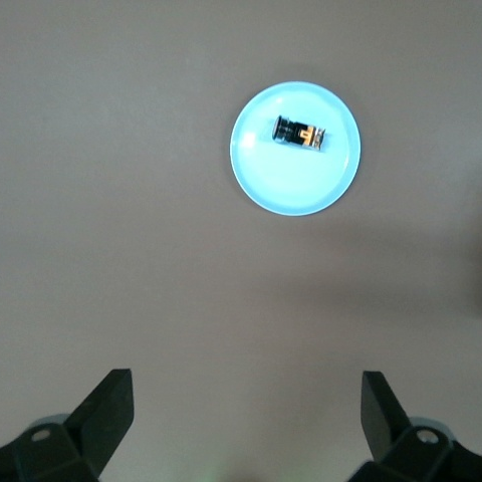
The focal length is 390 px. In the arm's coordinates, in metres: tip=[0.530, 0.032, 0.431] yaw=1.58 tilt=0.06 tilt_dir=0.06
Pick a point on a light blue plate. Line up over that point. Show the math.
Light blue plate: at (293, 180)
Where the gripper would land: (263, 242)
Error right in the image ~ 0.046 m
Error up in the image ~ 0.094 m
Image right, in the arm's axes = (cos(yaw), sin(yaw)) = (cos(1.58), sin(1.58)) = (-0.009, 1.000)
Image up, in the arm's axes = (-sin(yaw), cos(yaw)) = (-1.000, -0.009)
Move = error right * image right + error up * image up = 0.046 * (-0.009, 1.000) + 0.094 * (-1.000, -0.009) = (-0.094, 0.045) m
Target = tip + move = (0.530, 0.032) + (-0.094, 0.045) = (0.436, 0.077) m
Length of the move = sqrt((-0.094)**2 + 0.045**2) = 0.104 m
Lined up already (within 0.02 m)? 0.104 >= 0.02, so no
